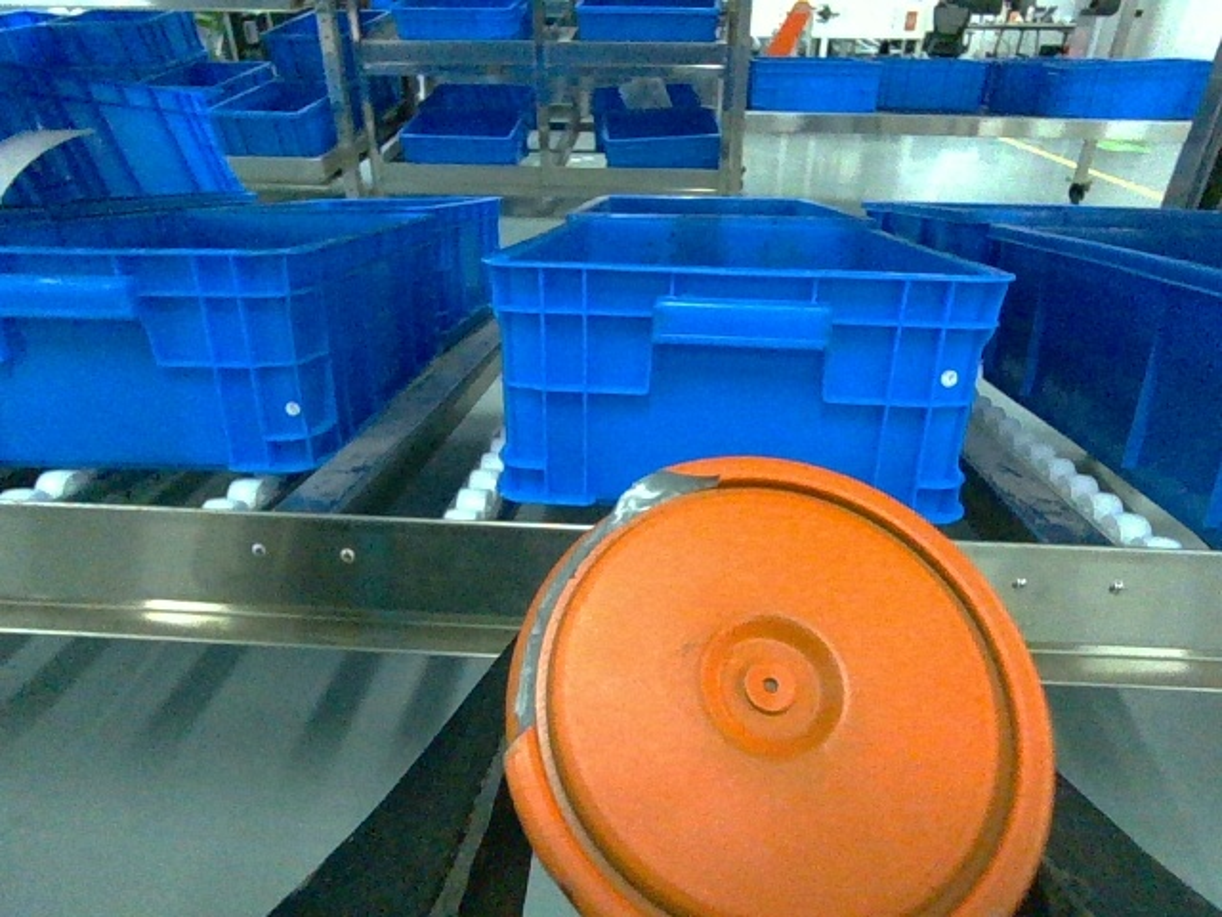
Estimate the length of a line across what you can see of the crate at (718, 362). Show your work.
Actual size ≈ 28.0 cm
Edges: (504, 352), (973, 374)
Size in the image = √((973 - 504)² + (374 - 352)²) = 470 px
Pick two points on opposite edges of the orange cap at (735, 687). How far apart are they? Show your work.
Actual size ≈ 4.5 cm
Edges: (510, 687), (1039, 687)
Size in the image = 1039 - 510 = 529 px
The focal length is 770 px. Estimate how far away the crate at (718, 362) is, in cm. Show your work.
Distance = focal length · actual size / size in the image = 770 · 28.0 / 470 = 45.9 cm
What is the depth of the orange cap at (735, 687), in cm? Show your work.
Distance = focal length · actual size / size in the image = 770 · 4.5 / 529 = 6.6 cm
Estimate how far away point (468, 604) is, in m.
0.465
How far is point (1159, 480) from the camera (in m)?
0.549
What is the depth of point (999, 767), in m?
0.063
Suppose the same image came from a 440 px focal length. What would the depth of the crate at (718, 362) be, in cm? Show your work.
Distance = focal length · actual size / size in the image = 440 · 28.0 / 470 = 26.2 cm
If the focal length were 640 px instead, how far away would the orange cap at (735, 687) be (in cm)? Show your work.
Distance = focal length · actual size / size in the image = 640 · 4.5 / 529 = 5.4 cm
